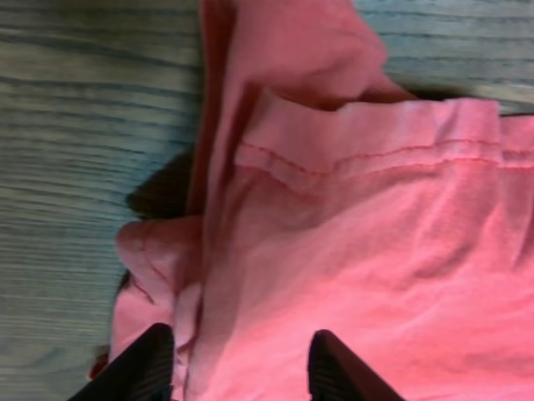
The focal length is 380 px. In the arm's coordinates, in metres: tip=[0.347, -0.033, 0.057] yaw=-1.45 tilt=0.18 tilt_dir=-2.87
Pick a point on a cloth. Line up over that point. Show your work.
Cloth: at (398, 222)
Spot straight below the gripper: (238, 196)
Gap right in the image ≈ 0.055 m
Gap up in the image ≈ 0.004 m
Image right, in the arm's axes = (cos(yaw), sin(yaw)) = (cos(-1.45), sin(-1.45)) = (0.121, -0.993)
Image up, in the arm's axes = (-sin(yaw), cos(yaw)) = (0.993, 0.121)
Move = gap right · image right + gap up · image up = 0.055 · (0.121, -0.993) + 0.004 · (0.993, 0.121) = (0.011, -0.054) m
New position = tip + move = (0.347, -0.033) + (0.011, -0.054) = (0.358, -0.087) m
Length of the move = √(0.011² + (-0.054)²) = 0.055 m
Lined up to begin with (within 0.02 m)? 0.055 ≥ 0.02, so no
